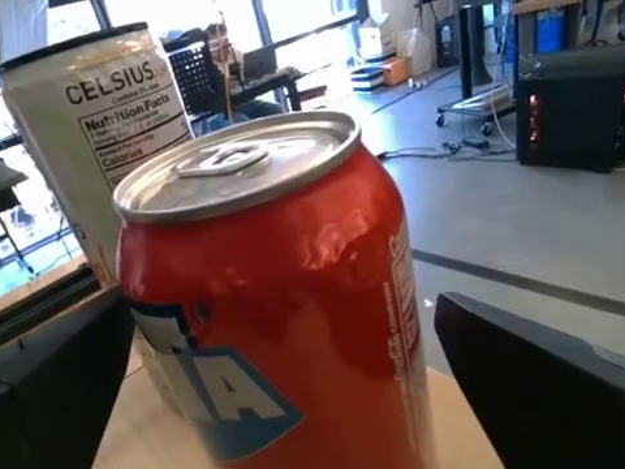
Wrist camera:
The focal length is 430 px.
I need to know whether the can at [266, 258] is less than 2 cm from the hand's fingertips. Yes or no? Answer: No.
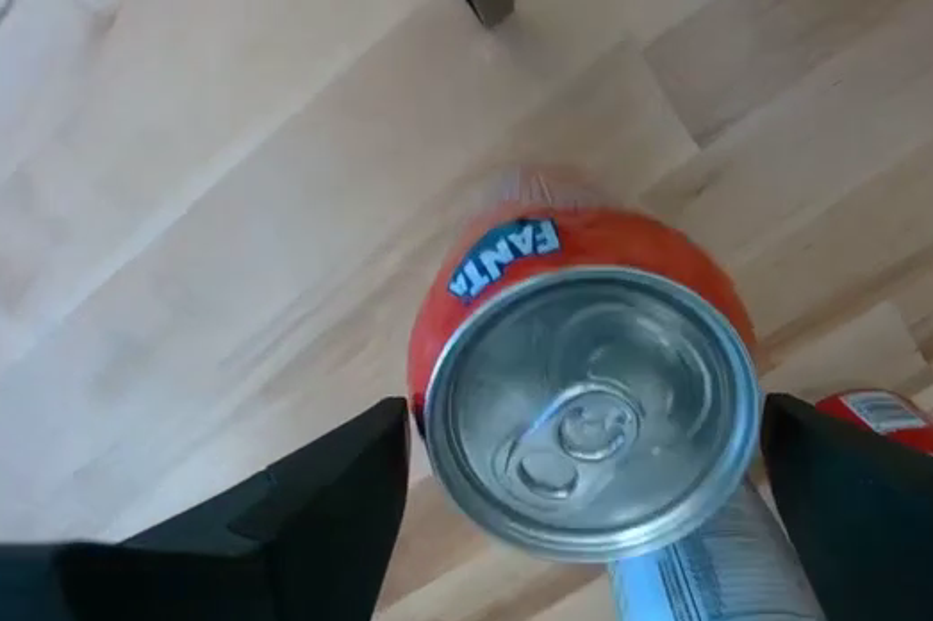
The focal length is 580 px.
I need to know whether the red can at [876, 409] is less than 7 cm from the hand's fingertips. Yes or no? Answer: No.
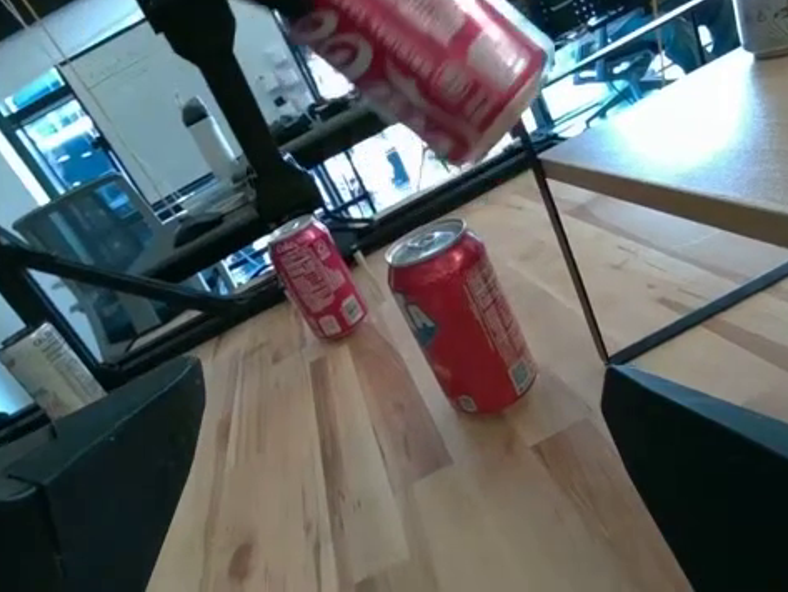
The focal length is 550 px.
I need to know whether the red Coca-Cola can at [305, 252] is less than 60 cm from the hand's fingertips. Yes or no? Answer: Yes.
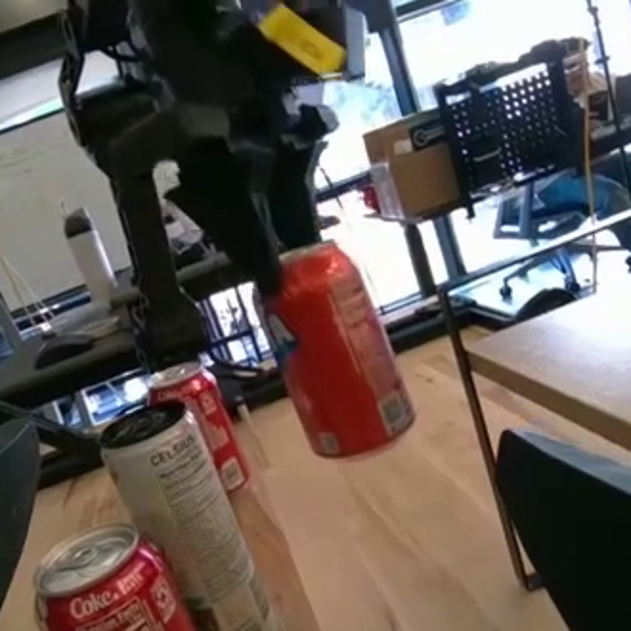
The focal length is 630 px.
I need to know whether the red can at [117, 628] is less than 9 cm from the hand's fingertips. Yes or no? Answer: No.
